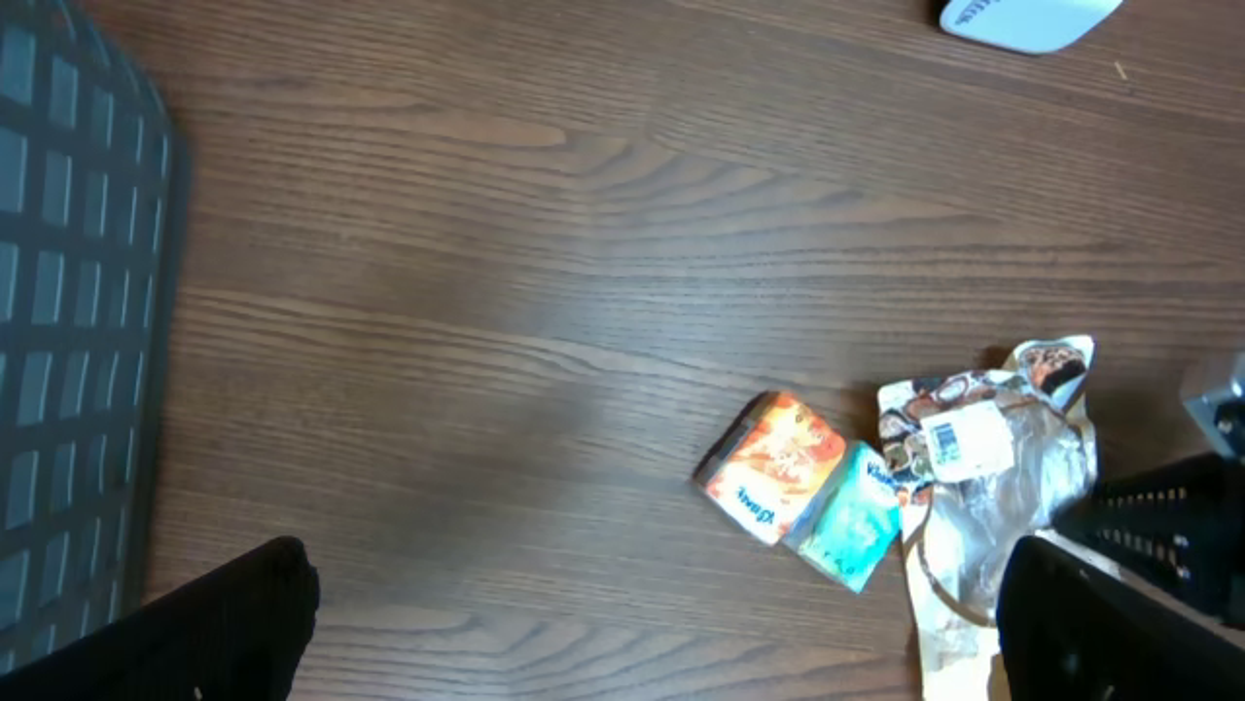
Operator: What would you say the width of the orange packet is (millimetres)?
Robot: 73 mm
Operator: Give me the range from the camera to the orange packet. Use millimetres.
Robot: 352 mm
